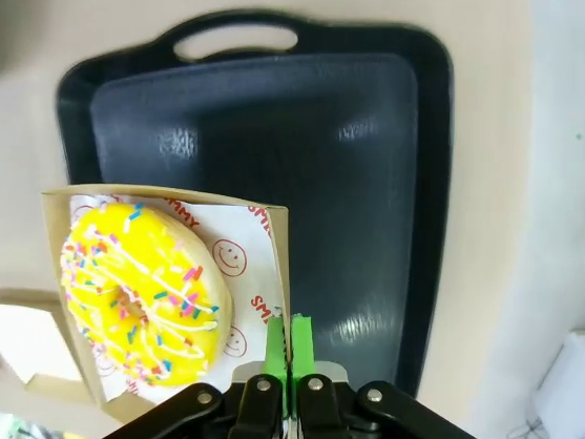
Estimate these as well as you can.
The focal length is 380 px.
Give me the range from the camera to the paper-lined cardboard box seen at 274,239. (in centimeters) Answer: 14 cm
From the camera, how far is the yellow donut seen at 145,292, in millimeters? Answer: 142 mm
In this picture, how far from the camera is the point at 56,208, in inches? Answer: 6 in
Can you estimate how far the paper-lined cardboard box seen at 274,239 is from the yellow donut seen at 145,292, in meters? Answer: 0.06 m
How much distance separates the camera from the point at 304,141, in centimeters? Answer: 27 cm
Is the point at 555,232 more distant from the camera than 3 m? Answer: no
